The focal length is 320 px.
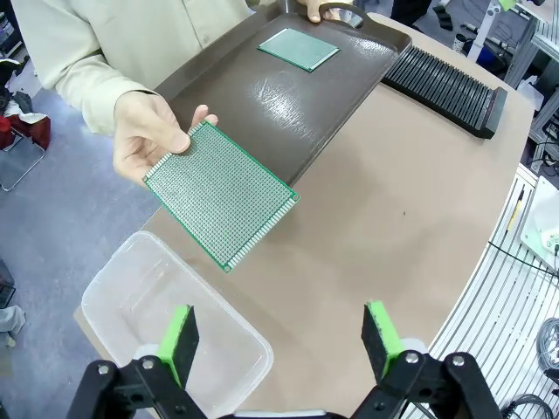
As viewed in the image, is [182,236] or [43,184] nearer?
[182,236]

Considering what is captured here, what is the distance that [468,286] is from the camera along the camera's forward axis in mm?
649

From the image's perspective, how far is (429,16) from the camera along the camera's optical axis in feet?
7.229

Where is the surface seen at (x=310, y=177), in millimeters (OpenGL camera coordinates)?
(61, 72, -640)

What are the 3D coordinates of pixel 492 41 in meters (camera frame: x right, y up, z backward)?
(1.802, 1.459, -1.957)

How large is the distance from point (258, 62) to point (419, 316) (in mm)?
526

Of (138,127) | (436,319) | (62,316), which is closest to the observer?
(138,127)

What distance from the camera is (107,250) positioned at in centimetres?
156.9

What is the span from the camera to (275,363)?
51.2cm

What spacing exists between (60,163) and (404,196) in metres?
2.193

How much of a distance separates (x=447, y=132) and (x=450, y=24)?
2.277m

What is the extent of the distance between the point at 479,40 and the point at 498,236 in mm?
1284

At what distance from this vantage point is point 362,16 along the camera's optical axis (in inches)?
18.73

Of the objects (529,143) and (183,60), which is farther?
(529,143)

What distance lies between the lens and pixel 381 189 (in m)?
0.616

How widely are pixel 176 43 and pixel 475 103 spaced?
0.702 m

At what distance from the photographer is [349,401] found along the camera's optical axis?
47.5 cm

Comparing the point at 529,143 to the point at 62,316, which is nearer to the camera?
the point at 62,316

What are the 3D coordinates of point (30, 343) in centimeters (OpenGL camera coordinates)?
(-155.9, -81.4, -138.4)

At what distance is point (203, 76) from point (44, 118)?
7.174 feet

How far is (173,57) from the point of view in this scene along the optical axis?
509mm

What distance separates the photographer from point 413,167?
629 millimetres

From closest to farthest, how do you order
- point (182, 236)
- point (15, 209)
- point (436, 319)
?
point (436, 319), point (182, 236), point (15, 209)
